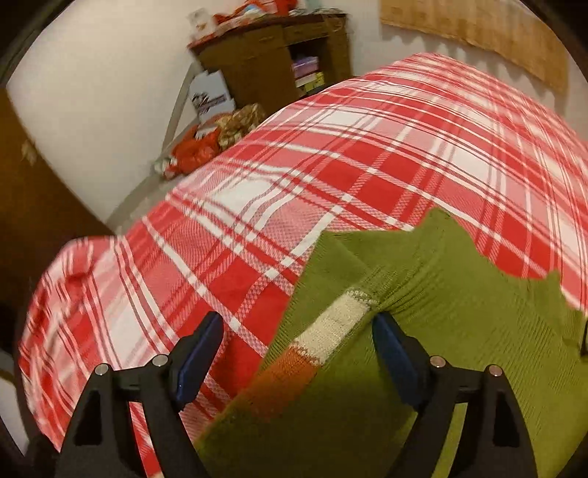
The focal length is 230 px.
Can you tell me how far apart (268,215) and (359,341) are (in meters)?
0.115

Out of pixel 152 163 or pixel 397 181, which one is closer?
pixel 397 181

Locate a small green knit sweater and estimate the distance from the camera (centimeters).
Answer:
[459, 313], 10.6 centimeters

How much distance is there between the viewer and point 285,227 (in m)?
0.167

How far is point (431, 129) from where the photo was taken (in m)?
0.212

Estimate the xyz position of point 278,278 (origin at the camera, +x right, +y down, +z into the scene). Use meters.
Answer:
(-0.012, 0.017, 0.147)

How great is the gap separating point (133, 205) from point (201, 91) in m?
0.940

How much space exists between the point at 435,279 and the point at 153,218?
0.905 ft

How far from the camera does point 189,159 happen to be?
3.916 feet

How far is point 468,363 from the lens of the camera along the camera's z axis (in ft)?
0.294

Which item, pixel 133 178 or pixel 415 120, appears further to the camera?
pixel 133 178

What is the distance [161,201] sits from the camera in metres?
0.244

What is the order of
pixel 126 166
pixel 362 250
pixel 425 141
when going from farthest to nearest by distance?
1. pixel 126 166
2. pixel 425 141
3. pixel 362 250

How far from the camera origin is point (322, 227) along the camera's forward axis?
0.161 m

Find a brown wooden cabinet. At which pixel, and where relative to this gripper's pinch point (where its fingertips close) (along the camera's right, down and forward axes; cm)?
(272,63), offset (-14.0, -114.7, 84.4)

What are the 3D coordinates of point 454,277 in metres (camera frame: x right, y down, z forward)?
(0.100, 0.016, 0.116)

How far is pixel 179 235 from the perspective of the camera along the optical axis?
0.603ft

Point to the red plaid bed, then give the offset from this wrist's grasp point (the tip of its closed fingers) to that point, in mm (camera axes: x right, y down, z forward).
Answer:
(331, 166), offset (32, -116, 68)

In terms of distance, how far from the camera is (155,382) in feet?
0.198

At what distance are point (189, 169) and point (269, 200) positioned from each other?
131.2 cm
